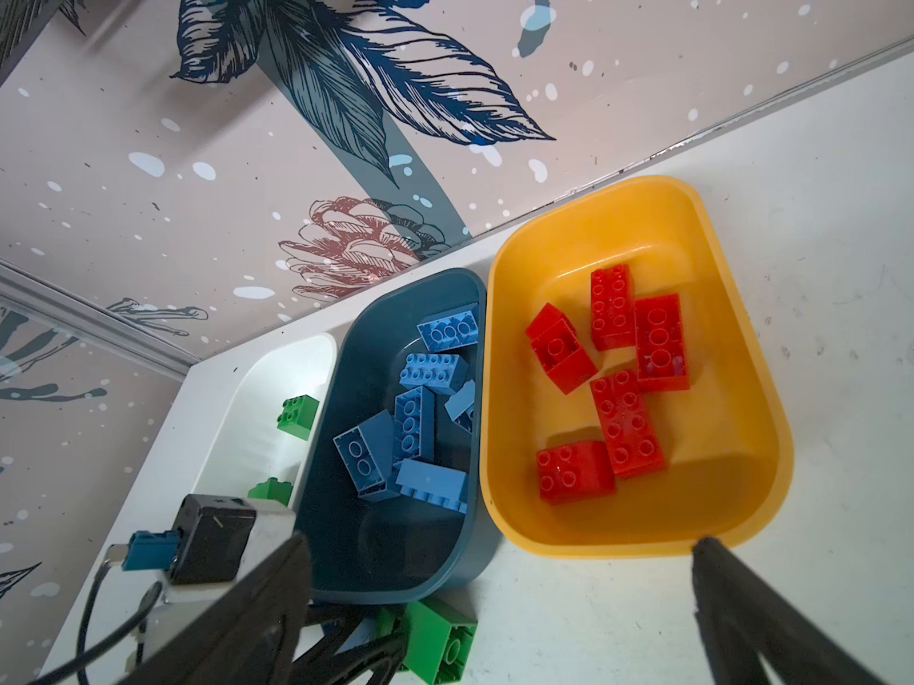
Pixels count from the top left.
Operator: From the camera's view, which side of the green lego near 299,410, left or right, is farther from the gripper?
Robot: left
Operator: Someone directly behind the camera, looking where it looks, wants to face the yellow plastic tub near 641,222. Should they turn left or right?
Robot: right
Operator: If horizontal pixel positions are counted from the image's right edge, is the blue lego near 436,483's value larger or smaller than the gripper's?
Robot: larger
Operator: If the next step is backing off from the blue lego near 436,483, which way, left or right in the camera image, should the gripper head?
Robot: right
